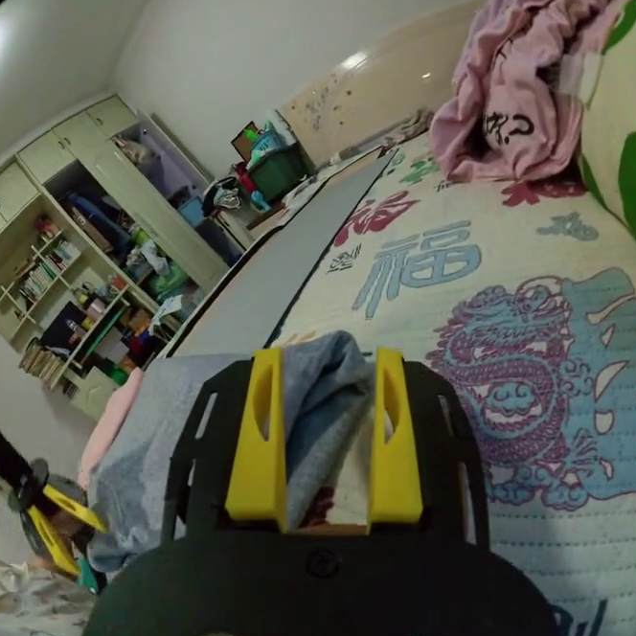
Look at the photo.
Between pixel [143, 255] and pixel [405, 295], the lens is nearest to pixel [405, 295].
The estimated depth of pixel [372, 122] from the camera is 2.32m.
The camera sees pixel [376, 119] at a depth of 2.28m.
Pixel [398, 193] has a depth from the camera of 0.77m.
The camera is separated from pixel [262, 211] by 3.13m.
